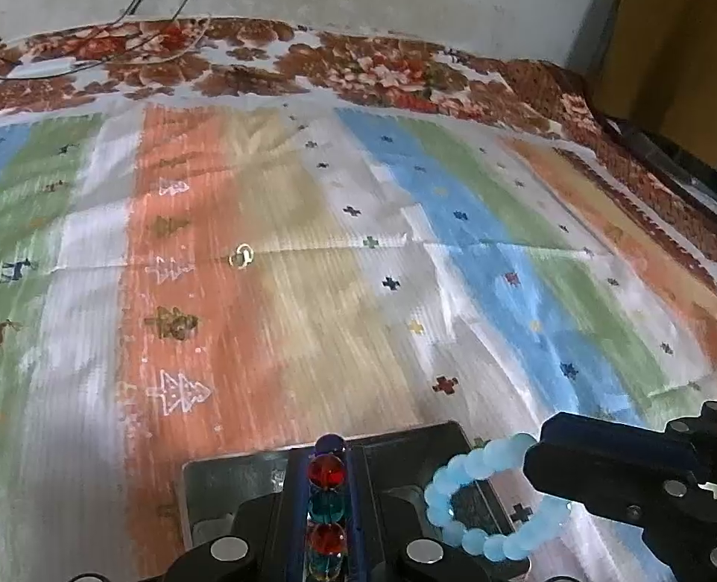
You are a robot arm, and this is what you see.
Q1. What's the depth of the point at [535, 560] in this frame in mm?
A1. 222 millimeters

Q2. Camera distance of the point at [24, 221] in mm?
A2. 370 millimeters

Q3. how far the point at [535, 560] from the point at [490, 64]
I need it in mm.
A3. 1192 millimeters

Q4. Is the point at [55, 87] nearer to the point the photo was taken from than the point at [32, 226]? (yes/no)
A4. no

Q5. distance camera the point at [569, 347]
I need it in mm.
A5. 408 millimeters

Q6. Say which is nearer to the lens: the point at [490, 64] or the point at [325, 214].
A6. the point at [325, 214]

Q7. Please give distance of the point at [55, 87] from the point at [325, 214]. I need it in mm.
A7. 634 millimeters

